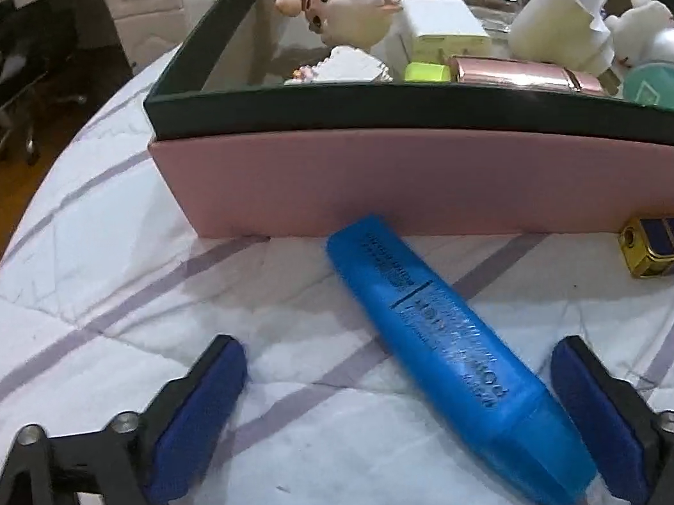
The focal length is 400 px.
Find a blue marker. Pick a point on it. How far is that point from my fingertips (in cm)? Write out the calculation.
Where the fingertips would meet: pixel (394, 331), depth ≈ 13.1 cm
Blue marker: pixel (502, 410), depth ≈ 8.7 cm
Forward = object depth - fingertip depth = 8.7 - 13.1 = -4.4 cm
Right of the fingertips ≈ 2.6 cm
Down from the fingertips ≈ 1.0 cm
Straight-line distance = √(forward² + right² + down²) = √((-4.4)² + 2.6² + 1.0²) = 5.2 cm
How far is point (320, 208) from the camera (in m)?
0.119
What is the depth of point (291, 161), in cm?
10.2
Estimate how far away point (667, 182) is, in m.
0.113
